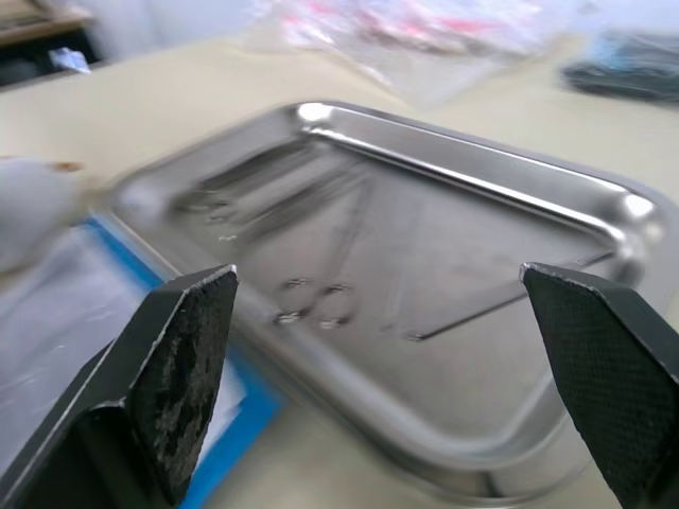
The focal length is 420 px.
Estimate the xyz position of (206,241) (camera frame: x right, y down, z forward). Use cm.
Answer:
(-8.3, -0.5, 25.7)

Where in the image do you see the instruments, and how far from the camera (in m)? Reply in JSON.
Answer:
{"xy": [317, 302], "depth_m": 0.210}

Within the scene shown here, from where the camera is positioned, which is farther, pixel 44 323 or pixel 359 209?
pixel 359 209

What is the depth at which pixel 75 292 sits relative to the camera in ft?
0.698

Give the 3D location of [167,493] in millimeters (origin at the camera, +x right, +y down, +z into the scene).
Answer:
(-26, 37, 63)

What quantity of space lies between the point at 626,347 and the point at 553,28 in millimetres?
564

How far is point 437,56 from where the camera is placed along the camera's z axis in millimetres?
490

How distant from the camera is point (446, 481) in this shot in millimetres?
127

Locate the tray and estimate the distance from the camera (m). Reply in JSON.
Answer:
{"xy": [593, 212], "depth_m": 0.228}

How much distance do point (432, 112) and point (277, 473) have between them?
34.0 cm

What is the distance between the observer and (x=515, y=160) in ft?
0.830

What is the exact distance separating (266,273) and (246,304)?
0.026 m

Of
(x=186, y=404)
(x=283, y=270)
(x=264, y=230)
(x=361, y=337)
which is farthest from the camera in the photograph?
(x=264, y=230)

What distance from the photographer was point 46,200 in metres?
0.259

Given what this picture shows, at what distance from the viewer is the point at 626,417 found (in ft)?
0.211

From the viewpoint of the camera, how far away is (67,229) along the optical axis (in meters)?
0.264

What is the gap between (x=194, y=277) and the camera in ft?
0.277

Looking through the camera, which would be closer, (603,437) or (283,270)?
(603,437)

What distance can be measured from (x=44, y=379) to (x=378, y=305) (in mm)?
155
